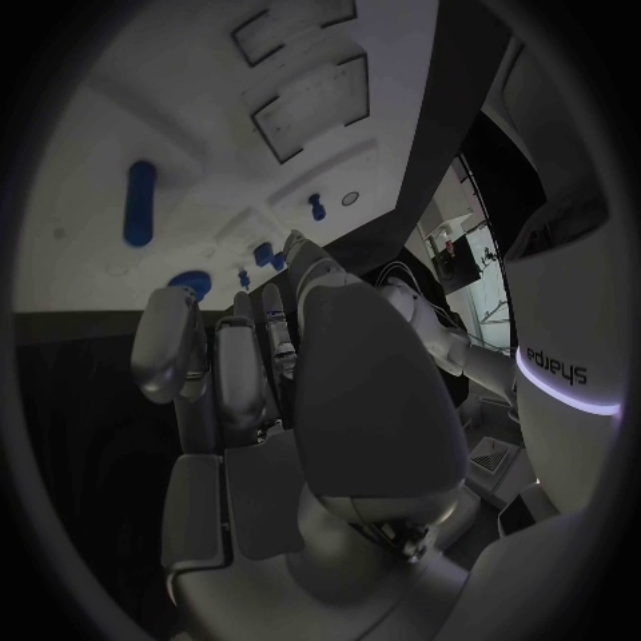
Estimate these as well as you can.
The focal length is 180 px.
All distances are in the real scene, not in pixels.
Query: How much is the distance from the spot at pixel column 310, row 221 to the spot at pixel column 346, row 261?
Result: 253 mm
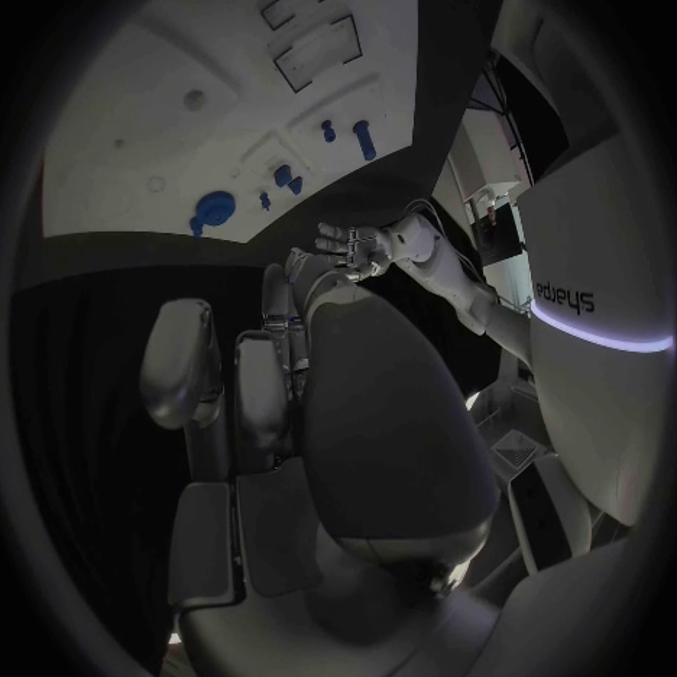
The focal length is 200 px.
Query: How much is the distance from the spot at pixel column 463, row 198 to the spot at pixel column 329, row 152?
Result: 1601 mm
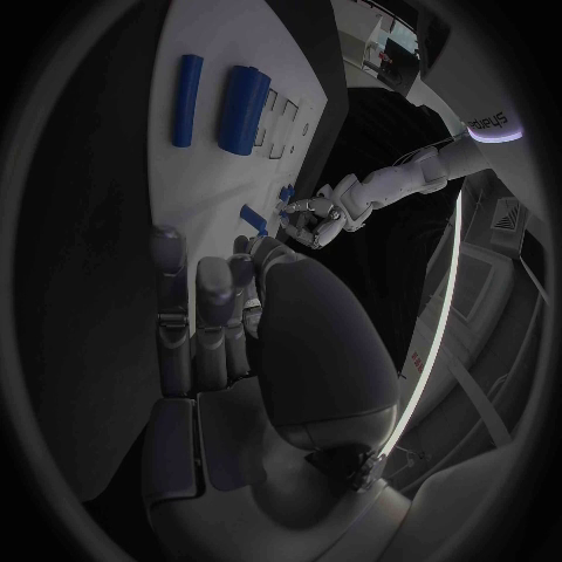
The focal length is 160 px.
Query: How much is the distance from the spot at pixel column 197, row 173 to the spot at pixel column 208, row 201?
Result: 32 mm
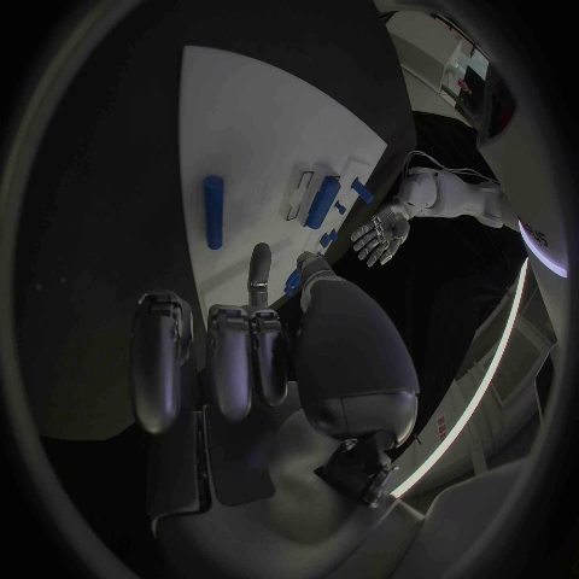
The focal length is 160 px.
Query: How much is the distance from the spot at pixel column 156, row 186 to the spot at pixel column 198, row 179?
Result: 29 mm
